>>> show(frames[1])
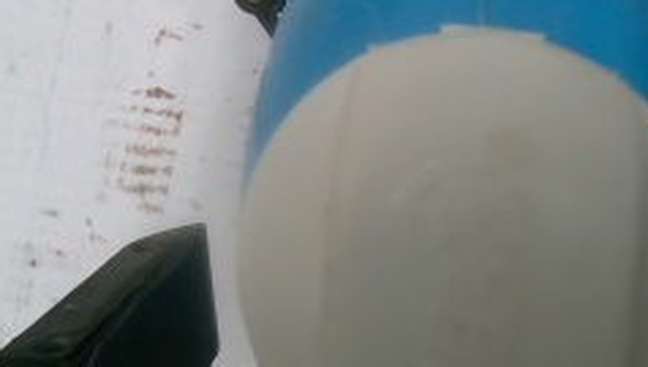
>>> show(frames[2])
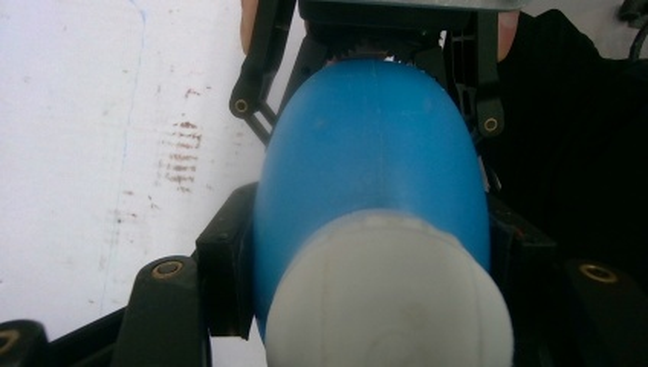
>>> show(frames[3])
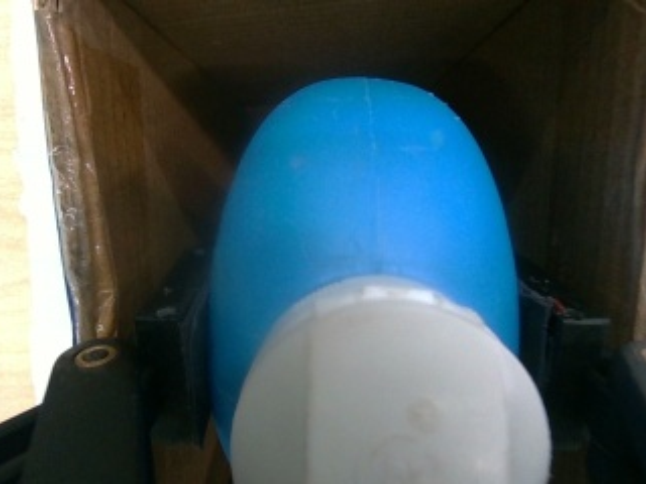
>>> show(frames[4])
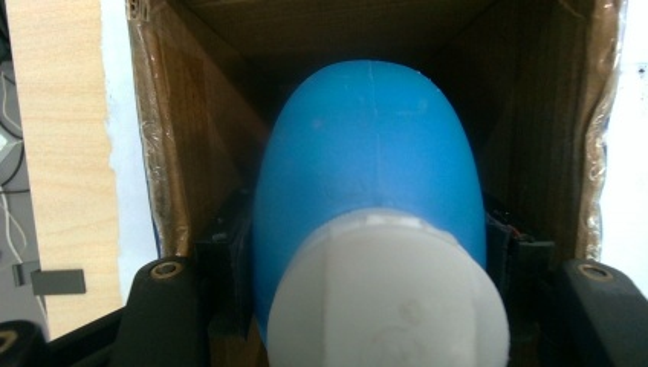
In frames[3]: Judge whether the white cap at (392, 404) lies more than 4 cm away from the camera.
Yes

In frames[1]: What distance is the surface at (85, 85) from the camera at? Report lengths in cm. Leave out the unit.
36.2

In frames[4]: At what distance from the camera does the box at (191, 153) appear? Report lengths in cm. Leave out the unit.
8.8

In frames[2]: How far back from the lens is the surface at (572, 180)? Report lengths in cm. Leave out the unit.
37.8

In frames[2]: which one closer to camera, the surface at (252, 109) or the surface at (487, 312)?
surface at (487, 312)

